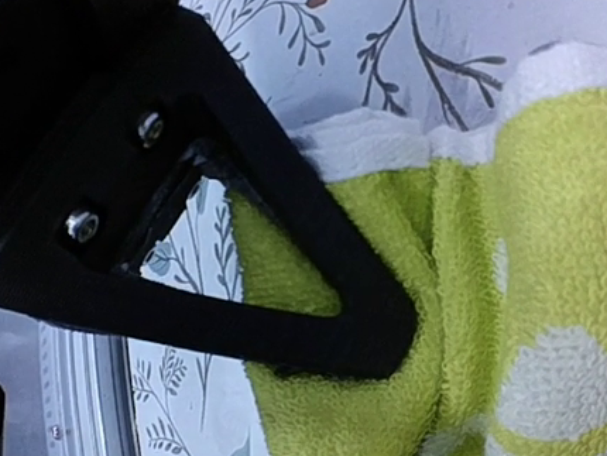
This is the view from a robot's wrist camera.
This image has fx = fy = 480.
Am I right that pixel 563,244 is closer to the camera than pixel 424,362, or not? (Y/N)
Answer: Y
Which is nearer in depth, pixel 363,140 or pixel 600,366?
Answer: Pixel 600,366 is closer.
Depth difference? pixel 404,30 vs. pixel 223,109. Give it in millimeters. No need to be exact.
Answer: I'd say 38mm.
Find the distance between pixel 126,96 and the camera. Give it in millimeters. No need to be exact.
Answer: It's roughly 79mm from the lens.
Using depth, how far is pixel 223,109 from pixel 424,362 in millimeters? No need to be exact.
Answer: The distance is about 60mm.
